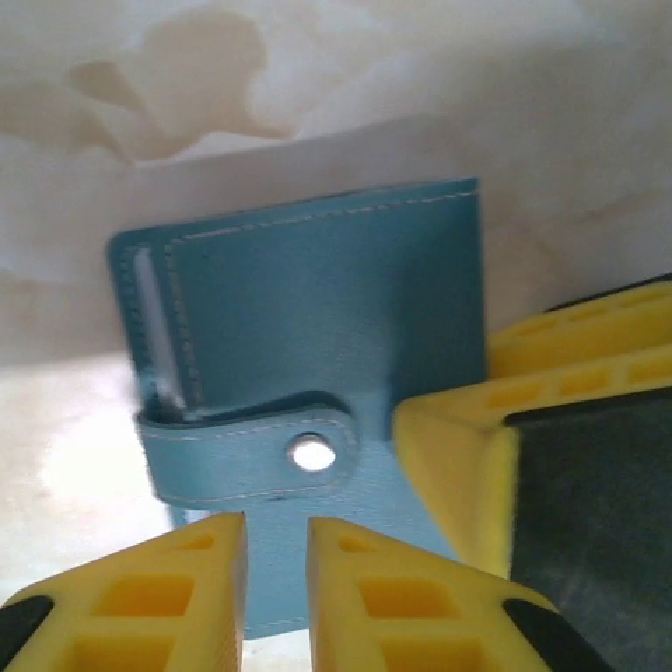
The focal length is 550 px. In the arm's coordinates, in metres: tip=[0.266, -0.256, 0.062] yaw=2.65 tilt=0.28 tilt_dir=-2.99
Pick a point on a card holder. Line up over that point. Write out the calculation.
Card holder: pixel (311, 322)
Where the gripper would land: (249, 461)
Offset right in the picture ≈ 0.013 m
Offset up in the picture ≈ 0.031 m
Picture right, in the arm's axes = (cos(yaw), sin(yaw)) = (cos(2.65), sin(2.65)) = (-0.882, 0.472)
Picture up, in the arm's axes = (-sin(yaw), cos(yaw)) = (-0.472, -0.882)
Move = offset right × picture right + offset up × picture up = 0.013 × (-0.882, 0.472) + 0.031 × (-0.472, -0.882) = (-0.026, -0.021) m
Goal = tip + move = (0.266, -0.256) + (-0.026, -0.021) = (0.240, -0.277) m
Length of the move = √((-0.026)² + (-0.021)²) = 0.033 m
Lined up before moving (within 0.02 m)? 0.033 ≥ 0.02, so no
